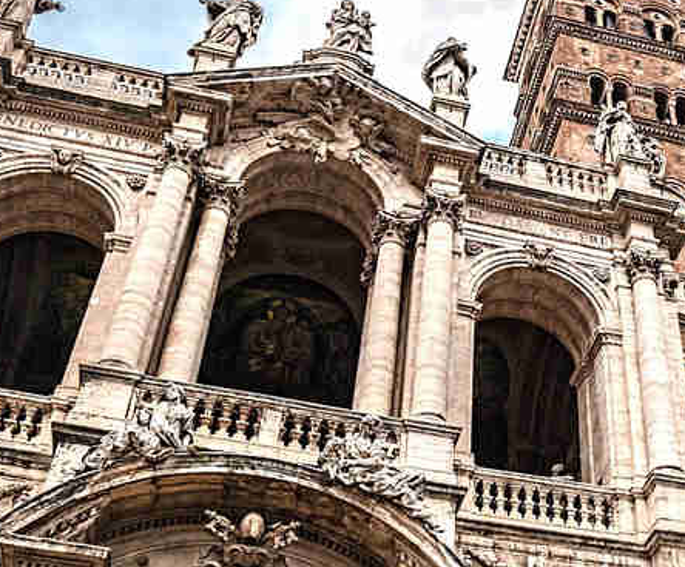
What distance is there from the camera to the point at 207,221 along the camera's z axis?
1825cm

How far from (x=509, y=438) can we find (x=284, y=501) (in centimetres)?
890

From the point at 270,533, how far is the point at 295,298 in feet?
27.4

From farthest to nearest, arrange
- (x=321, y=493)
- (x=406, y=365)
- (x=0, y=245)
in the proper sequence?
1. (x=0, y=245)
2. (x=406, y=365)
3. (x=321, y=493)

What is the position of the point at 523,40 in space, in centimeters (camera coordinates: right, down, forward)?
(857, -1149, 5010)

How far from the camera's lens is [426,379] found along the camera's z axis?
16310 millimetres

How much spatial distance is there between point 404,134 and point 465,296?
350cm

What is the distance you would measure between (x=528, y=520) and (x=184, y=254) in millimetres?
7237

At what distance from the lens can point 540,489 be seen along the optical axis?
15864 millimetres

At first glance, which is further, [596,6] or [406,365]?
[596,6]

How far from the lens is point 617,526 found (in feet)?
51.6

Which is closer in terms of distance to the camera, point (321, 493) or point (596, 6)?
point (321, 493)

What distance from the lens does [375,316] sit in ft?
57.5

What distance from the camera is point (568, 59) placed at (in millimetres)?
40989

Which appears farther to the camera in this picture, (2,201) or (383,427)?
(2,201)

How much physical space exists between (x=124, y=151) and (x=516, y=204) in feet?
23.6

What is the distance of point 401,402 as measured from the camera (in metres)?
16.8

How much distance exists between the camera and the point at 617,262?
19.4 m

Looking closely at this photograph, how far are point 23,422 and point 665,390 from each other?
992cm

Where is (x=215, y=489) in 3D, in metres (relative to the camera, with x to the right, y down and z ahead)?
(-1.64, 2.67, 13.92)

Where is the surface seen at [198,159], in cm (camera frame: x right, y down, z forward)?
(-247, -214, 1870)

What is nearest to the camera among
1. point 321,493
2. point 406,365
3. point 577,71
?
point 321,493

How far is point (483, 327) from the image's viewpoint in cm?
2191
